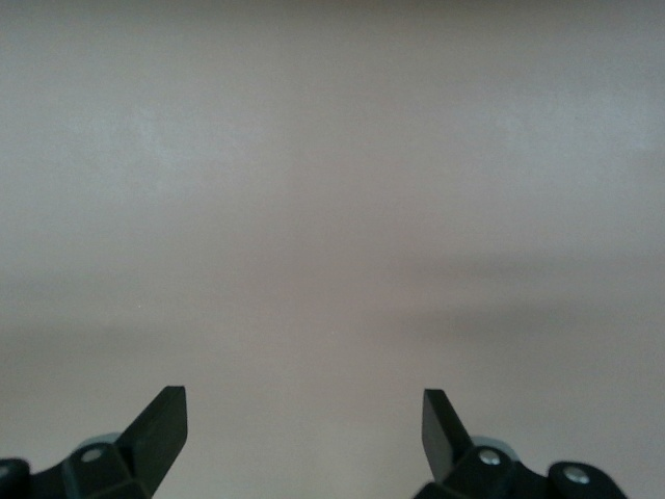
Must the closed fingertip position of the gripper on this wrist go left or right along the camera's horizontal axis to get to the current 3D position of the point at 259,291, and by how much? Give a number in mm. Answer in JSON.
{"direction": "left", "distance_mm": 96}

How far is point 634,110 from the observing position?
52.5 centimetres

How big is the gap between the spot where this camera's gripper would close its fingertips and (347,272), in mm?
399

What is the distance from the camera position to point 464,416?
58.5cm

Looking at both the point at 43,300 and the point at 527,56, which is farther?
the point at 43,300

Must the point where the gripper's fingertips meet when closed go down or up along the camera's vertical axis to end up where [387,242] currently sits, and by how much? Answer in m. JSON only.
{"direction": "up", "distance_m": 0.071}

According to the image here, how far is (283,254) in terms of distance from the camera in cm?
55.7

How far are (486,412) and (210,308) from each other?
42.7cm

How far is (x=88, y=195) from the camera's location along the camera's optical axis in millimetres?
545

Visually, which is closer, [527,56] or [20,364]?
[527,56]

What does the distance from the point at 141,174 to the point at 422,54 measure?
404 millimetres

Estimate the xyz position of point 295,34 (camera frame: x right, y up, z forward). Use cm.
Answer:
(-5.1, 27.8, 51.4)

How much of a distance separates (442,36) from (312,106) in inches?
7.45

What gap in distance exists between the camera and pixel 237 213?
21.64 inches

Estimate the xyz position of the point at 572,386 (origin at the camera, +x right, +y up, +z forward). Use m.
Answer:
(0.342, -0.195, 0.576)

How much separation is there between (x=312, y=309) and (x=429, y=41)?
0.39 m

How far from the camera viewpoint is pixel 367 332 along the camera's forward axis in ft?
1.88

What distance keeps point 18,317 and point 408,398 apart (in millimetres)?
574

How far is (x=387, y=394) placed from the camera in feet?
1.92

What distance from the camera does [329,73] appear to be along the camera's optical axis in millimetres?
522

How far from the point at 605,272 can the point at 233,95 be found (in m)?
0.56

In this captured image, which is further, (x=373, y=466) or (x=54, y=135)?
(x=373, y=466)

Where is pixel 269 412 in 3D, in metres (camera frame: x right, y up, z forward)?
(-0.096, -0.237, 0.589)

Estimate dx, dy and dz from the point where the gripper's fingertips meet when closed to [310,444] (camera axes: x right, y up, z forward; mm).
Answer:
(-26, -228, 431)

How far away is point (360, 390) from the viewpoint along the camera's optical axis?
0.58m
